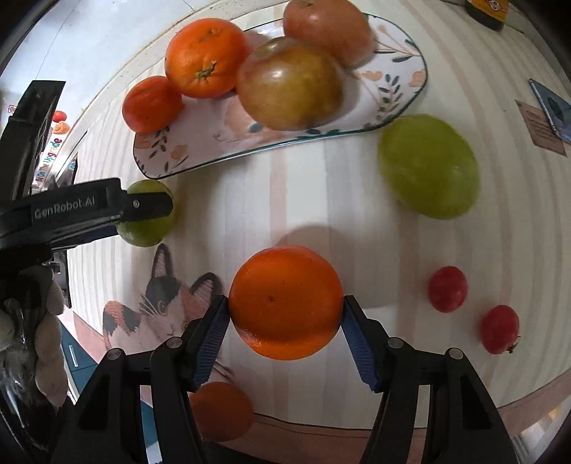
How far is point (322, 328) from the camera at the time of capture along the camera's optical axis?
0.299 feet

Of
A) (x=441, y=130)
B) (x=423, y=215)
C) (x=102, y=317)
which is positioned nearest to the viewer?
(x=441, y=130)

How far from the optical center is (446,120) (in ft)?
0.359

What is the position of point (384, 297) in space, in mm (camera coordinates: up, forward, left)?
(-33, 124, -62)

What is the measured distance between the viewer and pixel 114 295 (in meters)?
0.229

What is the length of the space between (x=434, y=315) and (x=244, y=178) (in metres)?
0.165

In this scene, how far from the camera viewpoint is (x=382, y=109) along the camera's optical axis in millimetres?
111

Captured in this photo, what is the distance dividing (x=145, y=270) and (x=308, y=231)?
17.5 centimetres

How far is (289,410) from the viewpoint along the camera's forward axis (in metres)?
0.141

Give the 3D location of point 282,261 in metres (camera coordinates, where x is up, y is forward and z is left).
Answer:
(-0.008, 0.100, 0.001)

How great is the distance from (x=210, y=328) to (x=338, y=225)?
95 millimetres

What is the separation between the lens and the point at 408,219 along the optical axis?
121mm

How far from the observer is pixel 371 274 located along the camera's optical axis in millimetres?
128

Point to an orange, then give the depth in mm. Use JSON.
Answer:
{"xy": [286, 302], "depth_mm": 90}

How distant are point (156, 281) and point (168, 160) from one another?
0.390 ft

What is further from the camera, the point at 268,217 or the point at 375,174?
the point at 268,217

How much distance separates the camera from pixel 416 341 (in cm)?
11.4

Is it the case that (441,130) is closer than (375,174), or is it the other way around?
(441,130)
